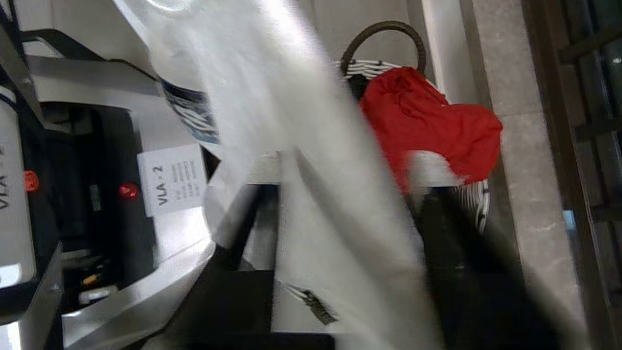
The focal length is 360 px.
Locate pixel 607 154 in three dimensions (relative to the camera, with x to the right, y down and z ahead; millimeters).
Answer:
(468, -33, 553)

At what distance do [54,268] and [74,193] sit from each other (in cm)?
12.2

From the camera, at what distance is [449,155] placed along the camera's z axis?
49.0 centimetres

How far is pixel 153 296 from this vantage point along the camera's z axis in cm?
55.9

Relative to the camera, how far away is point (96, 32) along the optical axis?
827 mm

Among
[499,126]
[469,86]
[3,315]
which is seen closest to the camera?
[3,315]

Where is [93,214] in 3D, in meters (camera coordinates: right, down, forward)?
(-0.347, 0.063, 0.577)

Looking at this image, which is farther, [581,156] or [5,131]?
[581,156]

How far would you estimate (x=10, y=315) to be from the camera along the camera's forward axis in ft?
1.13

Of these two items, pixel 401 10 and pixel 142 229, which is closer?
pixel 142 229

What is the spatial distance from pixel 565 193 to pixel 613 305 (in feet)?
0.58

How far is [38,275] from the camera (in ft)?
1.21

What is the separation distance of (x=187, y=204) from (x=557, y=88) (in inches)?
24.75

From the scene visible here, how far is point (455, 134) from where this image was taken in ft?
1.61

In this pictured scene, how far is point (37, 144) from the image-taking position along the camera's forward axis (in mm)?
393

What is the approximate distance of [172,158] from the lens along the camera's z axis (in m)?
0.58

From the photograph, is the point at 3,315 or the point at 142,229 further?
the point at 142,229

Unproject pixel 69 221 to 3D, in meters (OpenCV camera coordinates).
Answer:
(-0.307, 0.059, 0.460)

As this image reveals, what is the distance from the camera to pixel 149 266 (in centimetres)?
56.5

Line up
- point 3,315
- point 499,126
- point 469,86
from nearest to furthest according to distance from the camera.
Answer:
point 3,315 → point 499,126 → point 469,86

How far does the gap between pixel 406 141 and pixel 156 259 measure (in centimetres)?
42.1

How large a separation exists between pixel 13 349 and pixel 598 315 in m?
0.75

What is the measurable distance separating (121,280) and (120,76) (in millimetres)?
342
